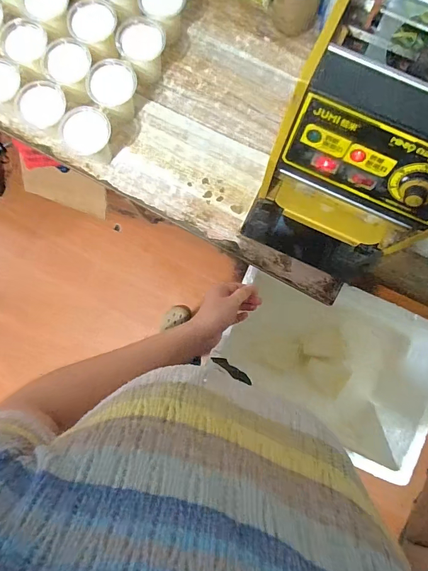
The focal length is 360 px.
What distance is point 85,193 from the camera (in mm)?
1119

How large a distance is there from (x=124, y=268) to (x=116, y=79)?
896 mm

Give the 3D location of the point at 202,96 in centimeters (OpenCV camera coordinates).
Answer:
(-2.4, -39.0, 74.4)

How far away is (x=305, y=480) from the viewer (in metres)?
0.265

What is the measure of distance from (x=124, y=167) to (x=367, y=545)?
70.1cm

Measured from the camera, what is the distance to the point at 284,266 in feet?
2.329

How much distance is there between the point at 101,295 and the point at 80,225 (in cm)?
30.2

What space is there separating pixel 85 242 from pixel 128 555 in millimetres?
1374

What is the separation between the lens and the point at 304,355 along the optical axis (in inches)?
34.56

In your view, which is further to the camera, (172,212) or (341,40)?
(172,212)

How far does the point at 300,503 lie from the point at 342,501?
0.118 ft

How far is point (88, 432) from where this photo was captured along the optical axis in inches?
10.31

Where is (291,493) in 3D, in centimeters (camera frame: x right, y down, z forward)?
(5.4, 14.5, 25.2)

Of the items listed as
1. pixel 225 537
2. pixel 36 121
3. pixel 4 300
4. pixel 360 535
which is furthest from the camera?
pixel 4 300

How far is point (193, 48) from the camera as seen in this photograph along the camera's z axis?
0.754 metres

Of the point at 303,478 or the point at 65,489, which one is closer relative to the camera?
the point at 65,489

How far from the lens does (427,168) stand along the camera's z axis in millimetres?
352

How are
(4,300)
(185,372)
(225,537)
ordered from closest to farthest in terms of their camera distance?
1. (225,537)
2. (185,372)
3. (4,300)

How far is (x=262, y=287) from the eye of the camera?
0.874 m

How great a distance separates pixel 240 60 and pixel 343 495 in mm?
798

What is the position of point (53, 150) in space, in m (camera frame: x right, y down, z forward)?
(-0.327, -0.274, 0.736)

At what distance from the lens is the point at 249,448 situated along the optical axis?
10.87 inches

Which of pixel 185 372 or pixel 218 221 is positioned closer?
pixel 185 372
